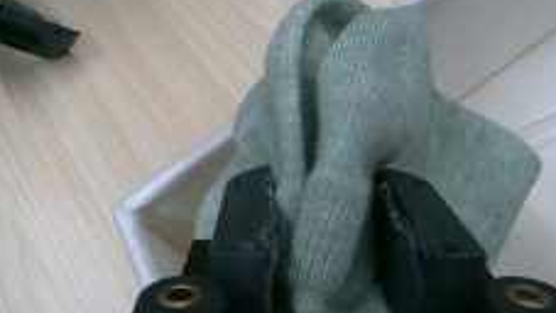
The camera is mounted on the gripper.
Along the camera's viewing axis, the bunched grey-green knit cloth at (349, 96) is 4 inches out.
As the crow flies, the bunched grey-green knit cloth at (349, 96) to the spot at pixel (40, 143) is 9 inches.
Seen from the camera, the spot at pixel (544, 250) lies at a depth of 8 inches.
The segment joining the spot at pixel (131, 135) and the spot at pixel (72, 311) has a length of 3 inches.
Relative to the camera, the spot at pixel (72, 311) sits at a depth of 9 inches.
